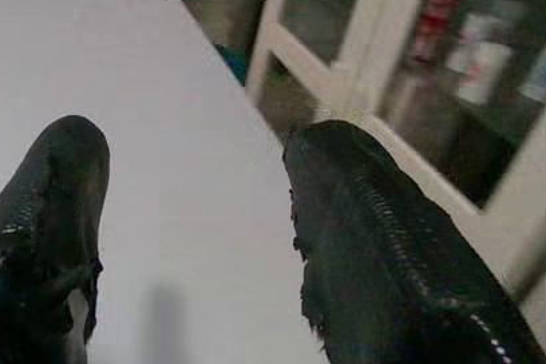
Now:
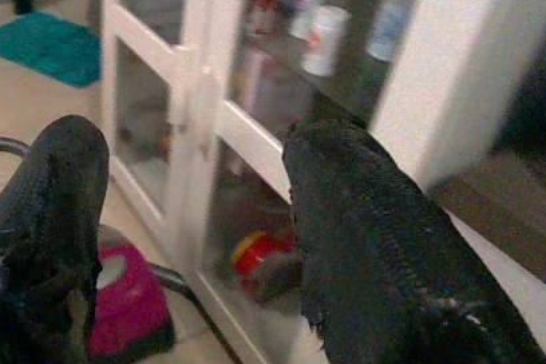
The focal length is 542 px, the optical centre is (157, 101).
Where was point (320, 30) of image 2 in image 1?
[481, 62]
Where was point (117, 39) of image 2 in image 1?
[270, 54]
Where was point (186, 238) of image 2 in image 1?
hidden
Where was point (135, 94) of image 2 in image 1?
[280, 105]
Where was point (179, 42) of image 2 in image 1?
[336, 61]
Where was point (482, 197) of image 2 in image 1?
out of view
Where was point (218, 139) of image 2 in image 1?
hidden
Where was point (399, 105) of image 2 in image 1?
out of view
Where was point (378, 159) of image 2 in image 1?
on the gripper
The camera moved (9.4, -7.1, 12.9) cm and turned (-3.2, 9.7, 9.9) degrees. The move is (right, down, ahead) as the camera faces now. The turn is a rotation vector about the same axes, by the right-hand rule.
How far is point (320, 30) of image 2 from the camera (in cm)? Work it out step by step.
Same point in image 1: (481, 62)
Lens distortion: small
Corrected for the turn = (481, 62) rotated by (3.2, -9.7, -9.9) degrees = (356, -8)
Disparity in y = -8 - 30 = -38 px
Pixels from centre = -8 - 101 = -109 px
Depth = (focal length * move down - pixels from centre * move ahead) / disparity = (542 * (-7.1) - (-109) * 12.9) / (-38) = (-3848.2 - (-1406.1)) / (-38) = -2442.1 / (-38) = 64.3 cm
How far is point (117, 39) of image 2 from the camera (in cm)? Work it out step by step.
Same point in image 1: (270, 54)
Lens distortion: small
Corrected for the turn = (270, 54) rotated by (3.2, -9.7, -9.9) degrees = (165, 14)
Disparity in x = 165 - 117 = 48 px
Pixels from centre = 165 - 157 = 8 px
Depth = (focal length * move right - pixels from centre * move ahead) / disparity = (542 * 9.4 - 8 * 12.9) / 48 = (5094.8 - 103.2) / 48 = 4991.6 / 48 = 104.0 cm
